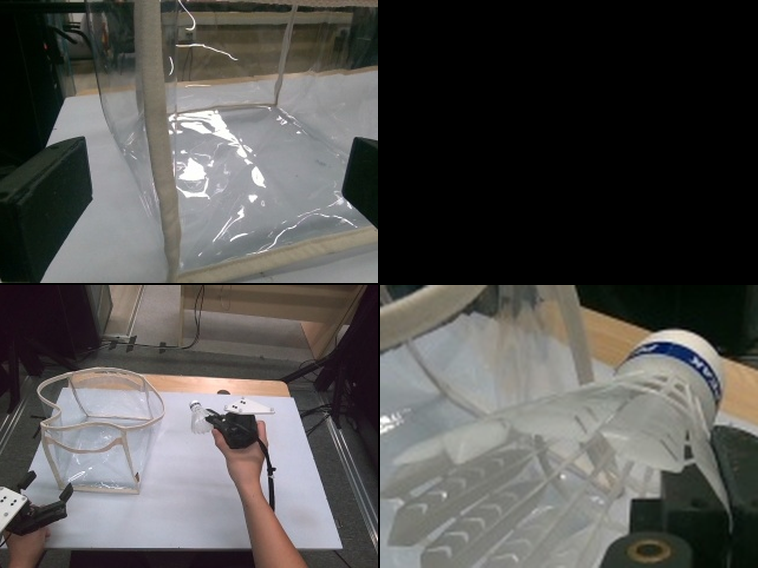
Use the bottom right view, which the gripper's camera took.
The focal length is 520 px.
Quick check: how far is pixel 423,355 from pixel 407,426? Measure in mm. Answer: 100 millimeters
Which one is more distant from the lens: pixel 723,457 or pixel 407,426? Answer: pixel 407,426
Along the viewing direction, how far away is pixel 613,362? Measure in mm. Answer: 524 millimeters
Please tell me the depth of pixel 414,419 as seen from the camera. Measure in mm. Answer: 461 millimeters
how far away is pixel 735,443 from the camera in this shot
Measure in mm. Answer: 109 millimeters
